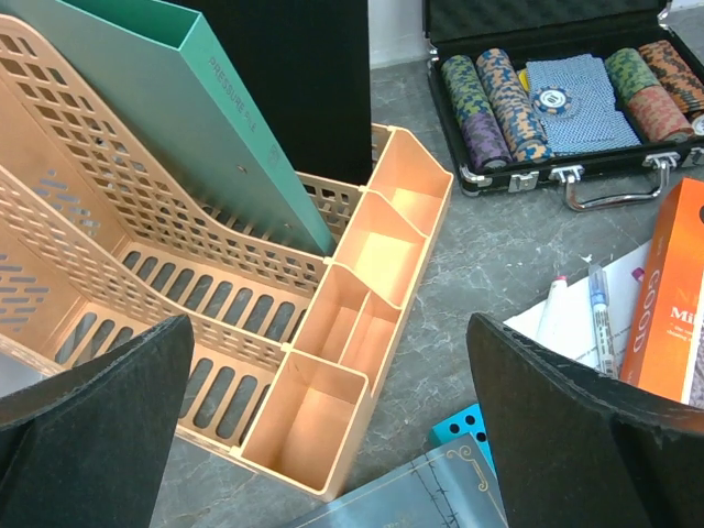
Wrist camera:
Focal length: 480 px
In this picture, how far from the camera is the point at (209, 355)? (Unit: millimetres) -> 443 mm
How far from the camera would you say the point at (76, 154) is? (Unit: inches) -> 15.7 in
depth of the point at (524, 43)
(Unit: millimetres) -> 595 mm
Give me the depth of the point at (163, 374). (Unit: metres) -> 0.120 m
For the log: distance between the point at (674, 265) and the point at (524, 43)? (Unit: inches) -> 13.7 in
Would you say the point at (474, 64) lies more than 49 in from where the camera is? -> no
